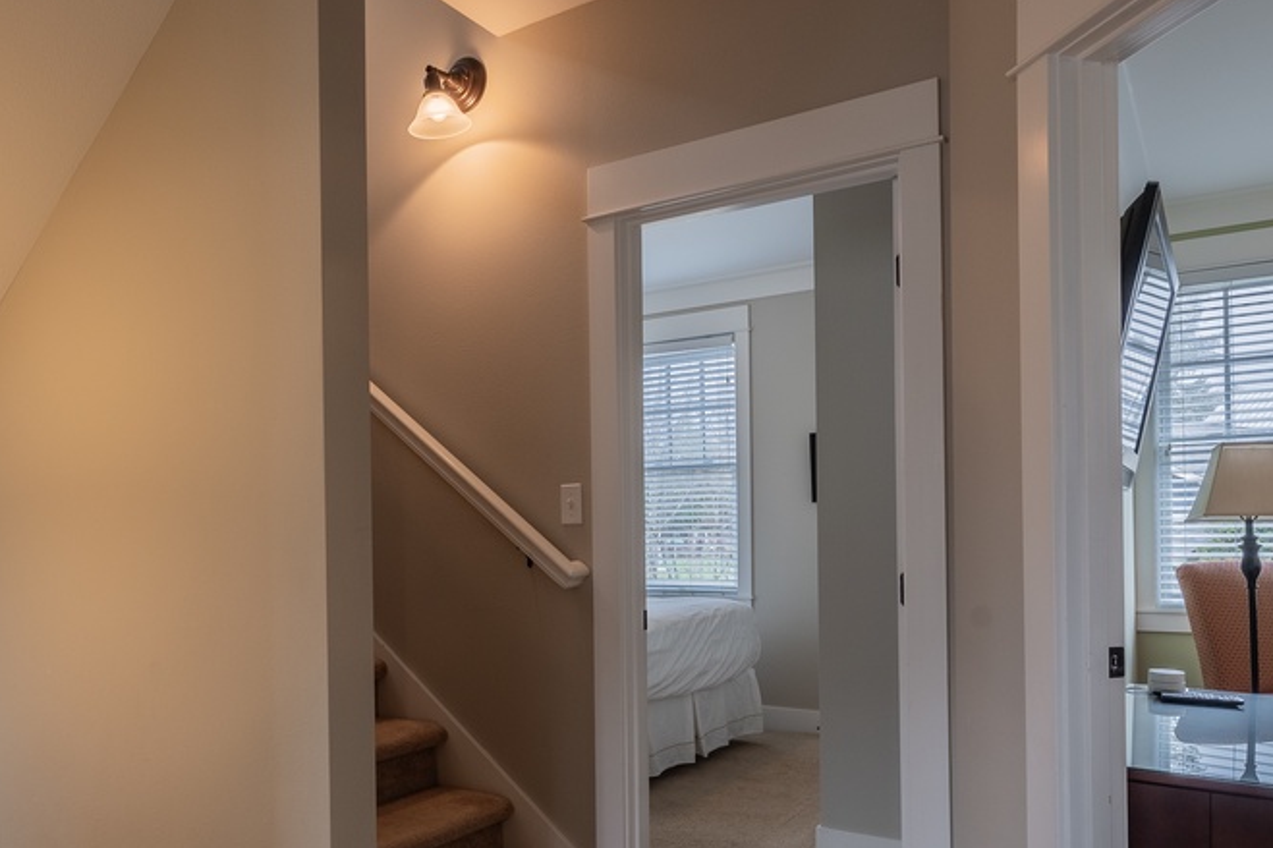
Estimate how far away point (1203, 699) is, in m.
3.023
